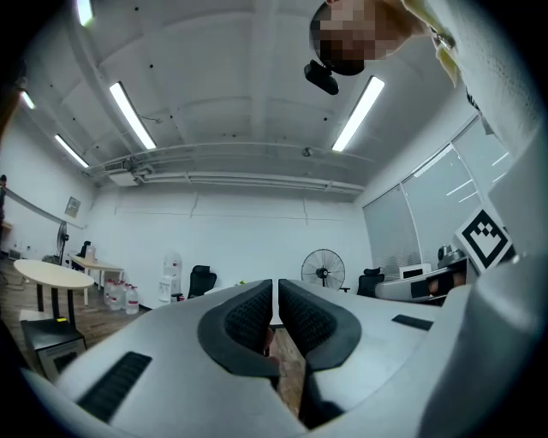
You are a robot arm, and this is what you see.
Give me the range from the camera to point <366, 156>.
Estimated at 279 centimeters.
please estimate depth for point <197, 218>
263 centimeters.
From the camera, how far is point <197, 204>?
Point <197, 204> sits about 277 centimeters away.
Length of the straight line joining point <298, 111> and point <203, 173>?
Estimated: 235 centimeters.
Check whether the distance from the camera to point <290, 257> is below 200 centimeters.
No
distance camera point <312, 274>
I'd say 217 centimeters.
